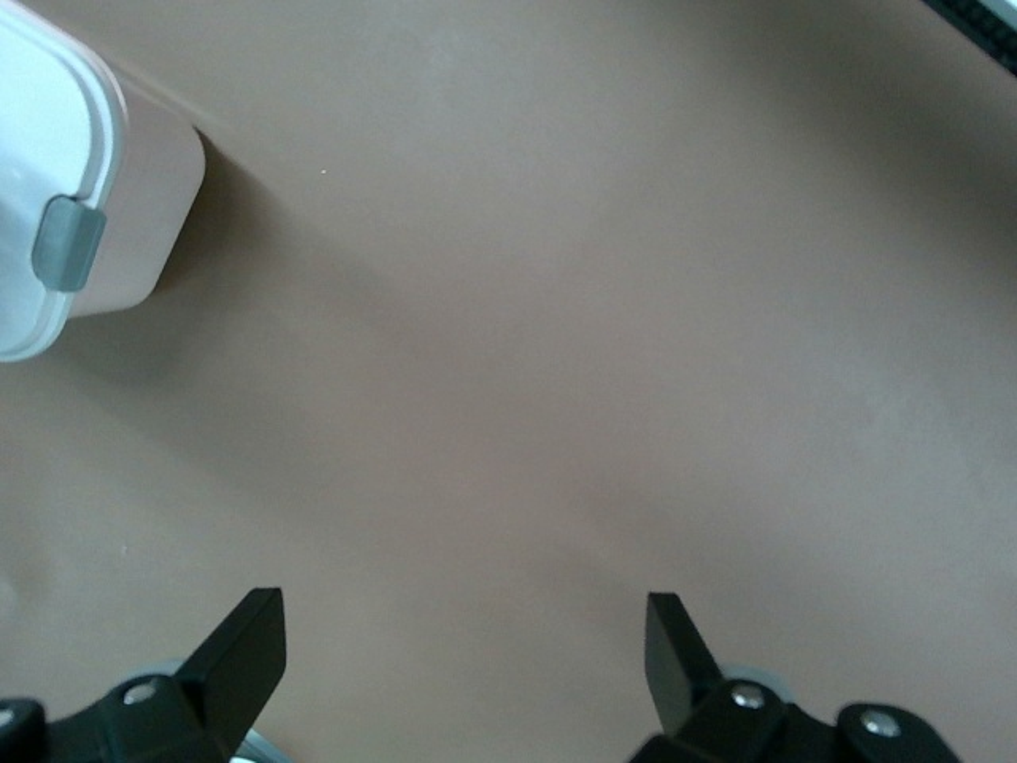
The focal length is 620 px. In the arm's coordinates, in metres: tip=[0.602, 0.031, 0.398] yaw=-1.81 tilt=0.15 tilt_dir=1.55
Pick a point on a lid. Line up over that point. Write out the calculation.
Lid: at (61, 99)
Going straight down, the gripper lands at: (559, 385)
Error right in the image ≈ -0.318 m
Error up in the image ≈ 0.215 m
Image right, in the arm's axes = (cos(yaw), sin(yaw)) = (cos(-1.81), sin(-1.81)) = (-0.237, -0.972)
Image up, in the arm's axes = (-sin(yaw), cos(yaw)) = (0.972, -0.237)
Move = error right * image right + error up * image up = -0.318 * (-0.237, -0.972) + 0.215 * (0.972, -0.237) = (0.284, 0.258) m
Goal = tip + move = (0.602, 0.031) + (0.284, 0.258) = (0.886, 0.289) m
Distance to move = sqrt(0.284^2 + 0.258^2) = 0.384 m
Lined up already (within 0.02 m)? 0.384 >= 0.02, so no
